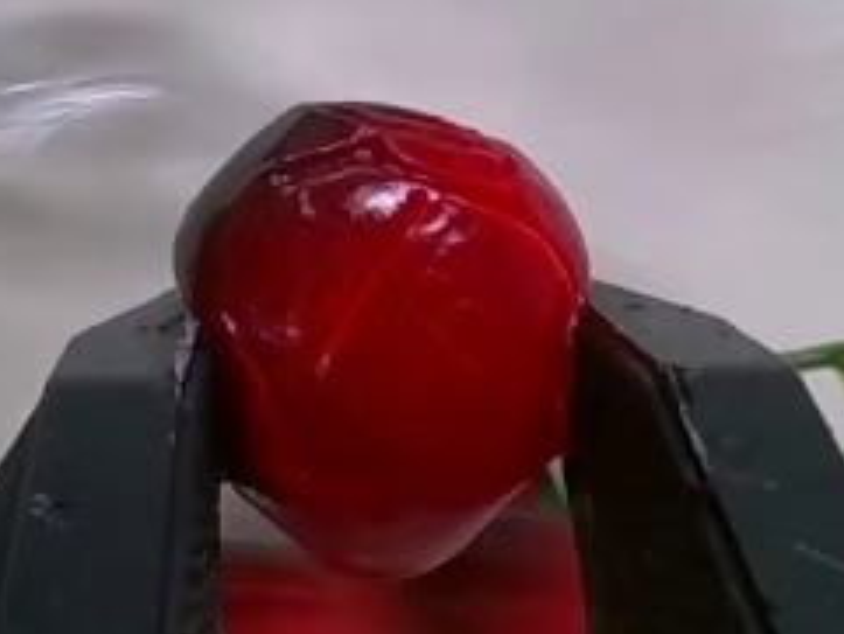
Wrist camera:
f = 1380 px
> The single cherry: how wide?
That'd be about 0.025 m.
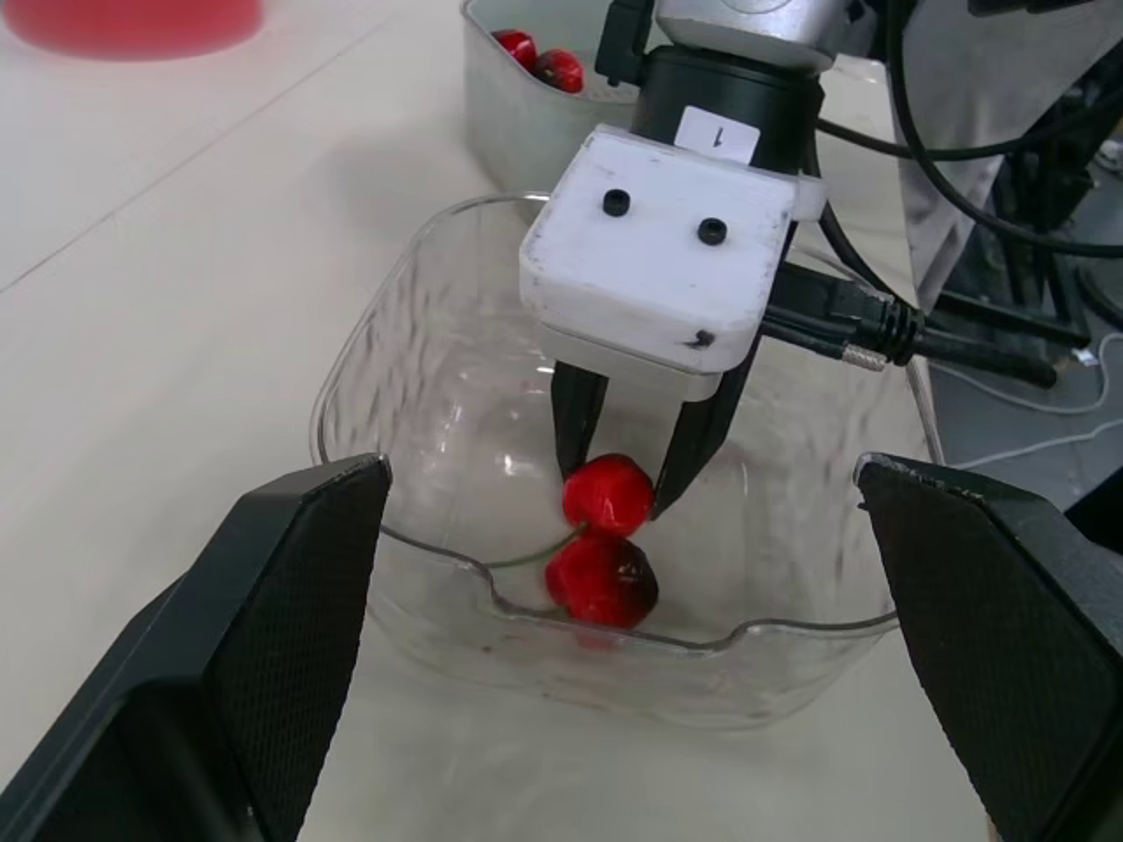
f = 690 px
> The held cherry: how wide?
That'd be about 0.028 m.
